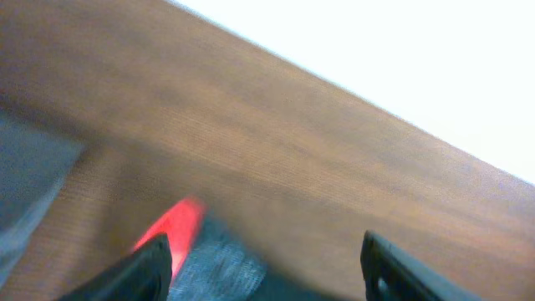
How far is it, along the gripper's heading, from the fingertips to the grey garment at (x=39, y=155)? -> 2.5 in.
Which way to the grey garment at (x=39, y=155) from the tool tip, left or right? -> Left.
